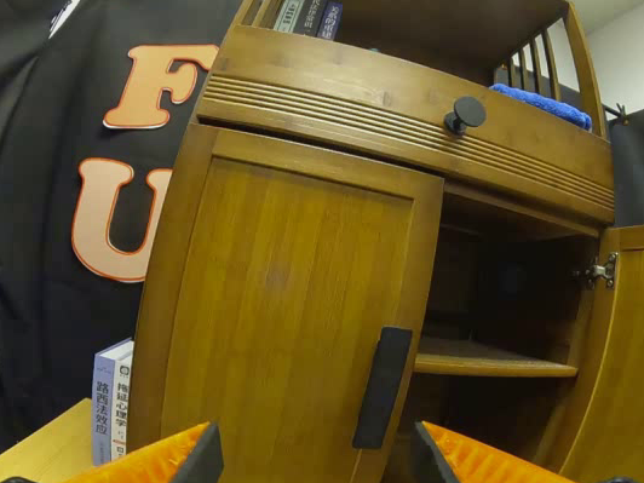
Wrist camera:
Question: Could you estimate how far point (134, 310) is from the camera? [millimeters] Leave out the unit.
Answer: 800

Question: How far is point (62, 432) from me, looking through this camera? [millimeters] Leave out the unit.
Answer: 513

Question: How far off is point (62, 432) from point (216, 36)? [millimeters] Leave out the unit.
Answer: 1106

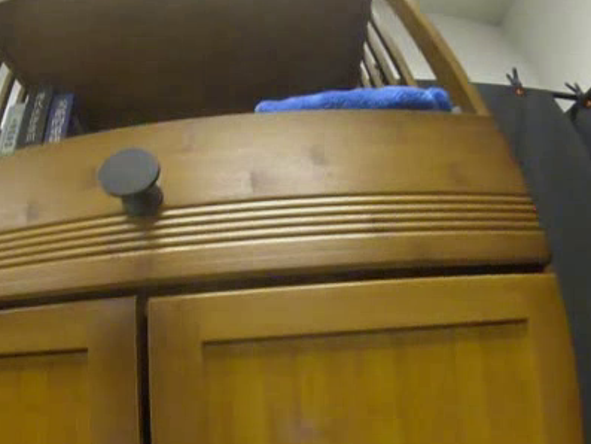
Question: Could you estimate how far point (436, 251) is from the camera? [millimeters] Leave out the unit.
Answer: 296

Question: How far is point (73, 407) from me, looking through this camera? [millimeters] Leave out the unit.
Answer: 238

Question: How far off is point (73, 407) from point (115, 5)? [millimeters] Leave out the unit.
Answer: 663

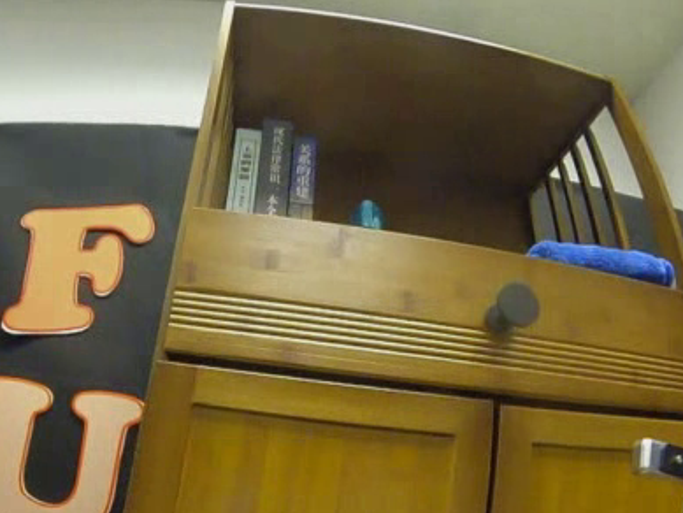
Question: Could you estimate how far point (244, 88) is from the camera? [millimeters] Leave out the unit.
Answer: 860

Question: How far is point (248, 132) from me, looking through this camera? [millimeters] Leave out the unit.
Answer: 766

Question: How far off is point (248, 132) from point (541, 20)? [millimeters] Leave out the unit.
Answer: 2115

